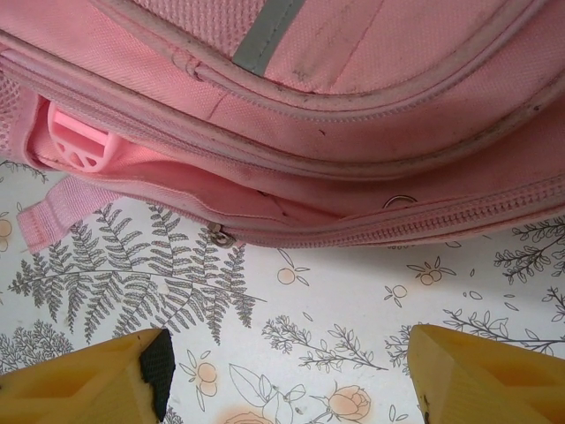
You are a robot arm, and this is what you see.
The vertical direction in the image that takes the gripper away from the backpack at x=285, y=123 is down.
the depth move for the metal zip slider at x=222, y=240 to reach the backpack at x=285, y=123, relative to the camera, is closer
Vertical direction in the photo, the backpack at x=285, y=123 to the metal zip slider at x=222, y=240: down.
